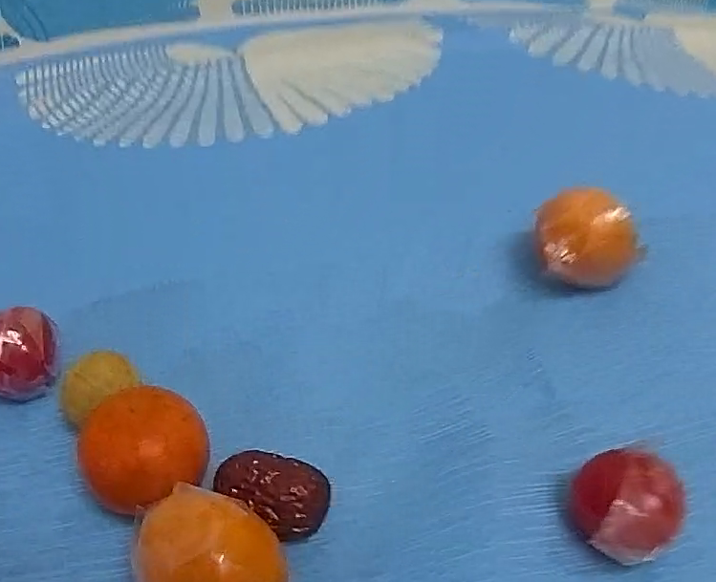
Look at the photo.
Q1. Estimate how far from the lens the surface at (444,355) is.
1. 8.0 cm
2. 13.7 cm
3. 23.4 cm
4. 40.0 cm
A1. 3.

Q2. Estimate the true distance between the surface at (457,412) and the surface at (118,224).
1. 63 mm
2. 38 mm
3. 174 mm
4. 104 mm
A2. 3.

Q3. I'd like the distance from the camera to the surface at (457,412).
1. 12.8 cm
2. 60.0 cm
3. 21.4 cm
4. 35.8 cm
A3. 3.

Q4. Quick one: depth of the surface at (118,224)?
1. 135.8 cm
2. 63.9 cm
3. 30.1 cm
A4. 3.

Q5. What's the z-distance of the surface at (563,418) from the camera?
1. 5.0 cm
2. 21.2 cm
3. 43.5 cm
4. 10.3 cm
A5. 2.

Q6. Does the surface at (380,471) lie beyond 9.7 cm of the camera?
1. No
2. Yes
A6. 2.

